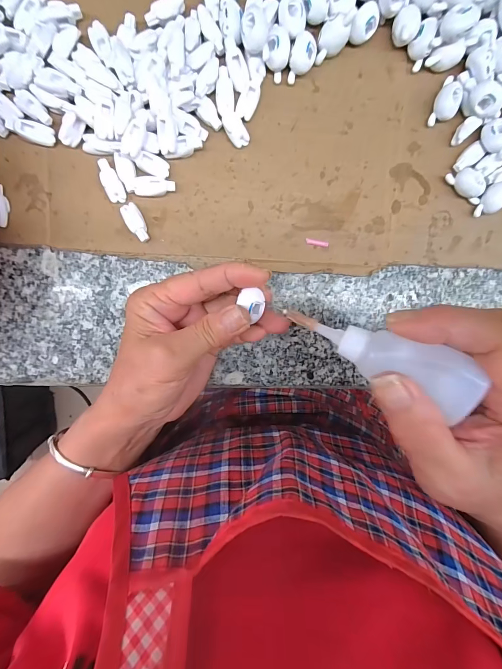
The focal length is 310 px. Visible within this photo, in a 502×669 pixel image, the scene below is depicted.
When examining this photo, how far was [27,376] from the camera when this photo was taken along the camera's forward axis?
0.819ft

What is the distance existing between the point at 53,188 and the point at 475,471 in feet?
1.018

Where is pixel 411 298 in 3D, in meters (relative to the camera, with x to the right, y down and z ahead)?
(0.134, -0.031, 0.264)

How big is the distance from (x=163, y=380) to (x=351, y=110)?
24.0 cm

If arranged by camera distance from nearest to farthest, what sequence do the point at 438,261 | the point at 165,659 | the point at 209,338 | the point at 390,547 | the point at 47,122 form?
the point at 165,659
the point at 390,547
the point at 209,338
the point at 47,122
the point at 438,261

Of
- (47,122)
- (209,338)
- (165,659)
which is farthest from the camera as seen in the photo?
(47,122)

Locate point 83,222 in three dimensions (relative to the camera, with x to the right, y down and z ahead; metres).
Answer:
(-0.125, -0.084, 0.234)

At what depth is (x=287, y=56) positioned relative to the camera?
8.58 inches

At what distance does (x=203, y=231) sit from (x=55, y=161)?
11.6 centimetres

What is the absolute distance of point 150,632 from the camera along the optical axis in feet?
0.423

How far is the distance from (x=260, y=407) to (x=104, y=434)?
0.153m

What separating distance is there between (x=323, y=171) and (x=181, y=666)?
29.3 cm

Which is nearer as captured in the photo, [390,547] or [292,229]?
[390,547]

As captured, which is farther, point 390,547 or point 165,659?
point 390,547

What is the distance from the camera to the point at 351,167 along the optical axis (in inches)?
9.56

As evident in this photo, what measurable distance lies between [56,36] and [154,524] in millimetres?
310

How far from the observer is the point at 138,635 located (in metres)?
0.127

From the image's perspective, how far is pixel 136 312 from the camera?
0.197 meters

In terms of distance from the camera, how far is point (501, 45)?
0.728 ft

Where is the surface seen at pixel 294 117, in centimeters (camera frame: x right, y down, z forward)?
(3.2, -16.3, 23.5)

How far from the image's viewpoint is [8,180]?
227 millimetres

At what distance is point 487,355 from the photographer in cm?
12.5
